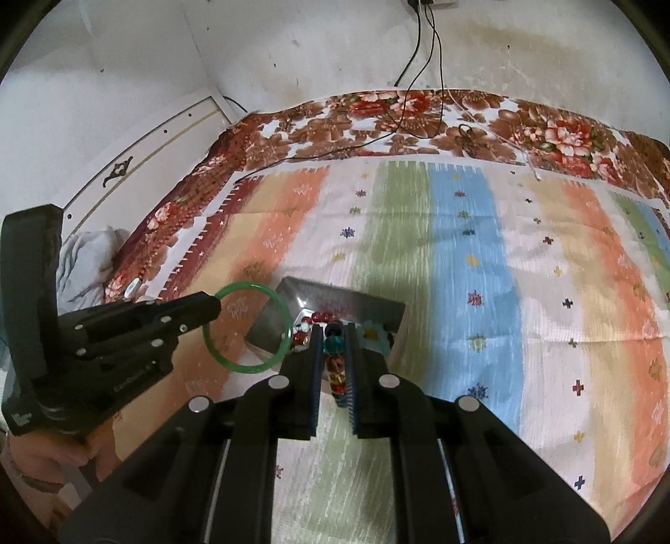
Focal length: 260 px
[request] Less than 9 cm from the camera: is that where the beads near (335, 343) is?
[reply] No
[request] how far away is the box near (317, 297) from the camera in this shot
Report lengths in centimeters. Digits only.
[reply] 29.9
[request] Of the spot at (252, 111) and the spot at (462, 127), which is a longer way from the camera?
[reply] spot at (252, 111)
[request] Estimate the camera's range to the spot at (355, 156). Report lengths in centimeters. Digits only.
[reply] 58.7
[request] How much farther from the viewer is the spot at (351, 223) than the spot at (525, 344)? Report lengths in centimeters. Digits only.
[reply] 20.3
